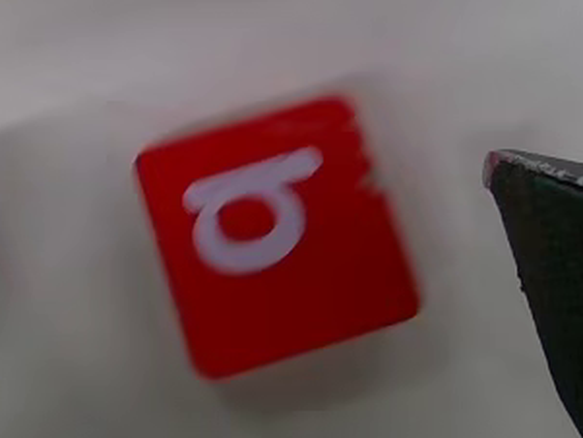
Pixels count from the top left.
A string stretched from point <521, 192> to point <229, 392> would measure 4 centimetres.
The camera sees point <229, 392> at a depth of 10 centimetres.
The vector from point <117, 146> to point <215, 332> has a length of 3 centimetres.
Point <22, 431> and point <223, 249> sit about 3 centimetres from each other.
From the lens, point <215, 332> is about 10 centimetres away.
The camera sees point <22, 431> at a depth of 10 centimetres.
